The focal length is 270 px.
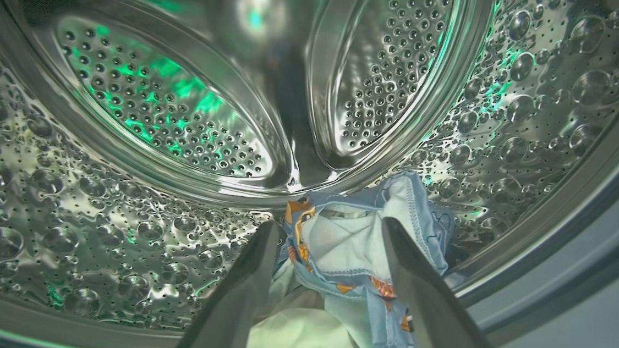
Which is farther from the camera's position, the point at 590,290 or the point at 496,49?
the point at 496,49

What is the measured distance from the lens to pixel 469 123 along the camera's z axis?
300 millimetres

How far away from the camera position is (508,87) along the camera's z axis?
262 mm

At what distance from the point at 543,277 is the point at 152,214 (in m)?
0.370

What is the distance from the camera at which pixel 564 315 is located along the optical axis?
0.331 feet

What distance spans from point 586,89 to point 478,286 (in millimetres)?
188

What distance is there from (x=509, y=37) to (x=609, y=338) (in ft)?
0.899

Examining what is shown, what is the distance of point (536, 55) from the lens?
0.237 m

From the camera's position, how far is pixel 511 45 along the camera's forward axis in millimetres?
258

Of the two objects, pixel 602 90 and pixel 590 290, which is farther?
pixel 602 90

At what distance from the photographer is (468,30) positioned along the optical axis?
289 millimetres

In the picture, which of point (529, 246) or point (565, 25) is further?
point (565, 25)

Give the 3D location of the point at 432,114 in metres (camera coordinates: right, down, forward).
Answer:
(0.158, -0.076, 0.345)

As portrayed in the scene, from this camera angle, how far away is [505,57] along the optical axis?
10.41 inches

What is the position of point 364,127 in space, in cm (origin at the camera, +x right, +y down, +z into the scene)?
(7.8, -6.5, 38.4)

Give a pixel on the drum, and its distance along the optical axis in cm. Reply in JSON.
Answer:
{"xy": [137, 221], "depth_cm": 30.9}

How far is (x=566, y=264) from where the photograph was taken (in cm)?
10.9

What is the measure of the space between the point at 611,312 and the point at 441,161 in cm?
24.4
